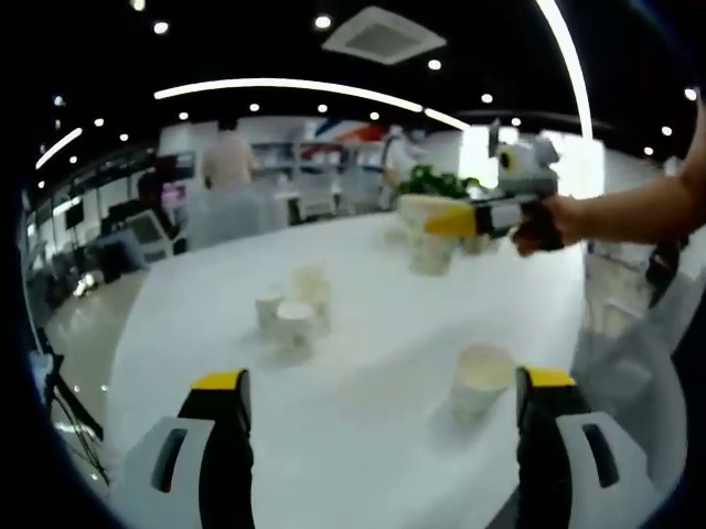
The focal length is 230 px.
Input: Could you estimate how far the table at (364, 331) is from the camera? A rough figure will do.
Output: Roughly 0.41 metres
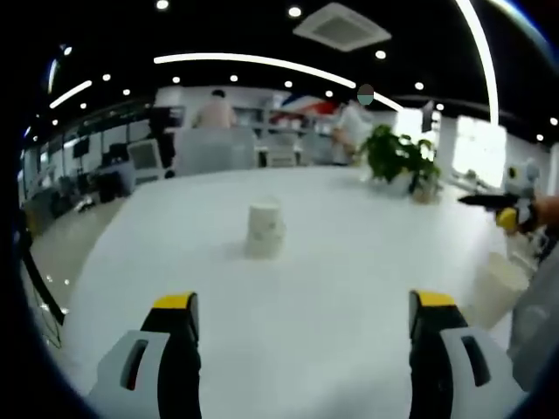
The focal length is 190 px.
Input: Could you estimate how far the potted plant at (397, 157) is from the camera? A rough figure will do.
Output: Roughly 0.64 metres
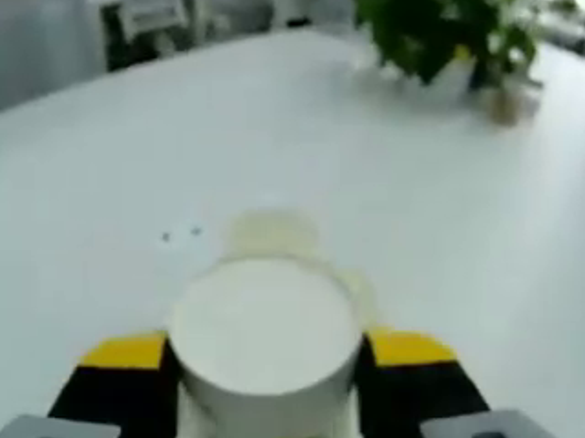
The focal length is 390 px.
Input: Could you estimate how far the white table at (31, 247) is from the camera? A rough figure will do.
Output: Roughly 0.37 metres
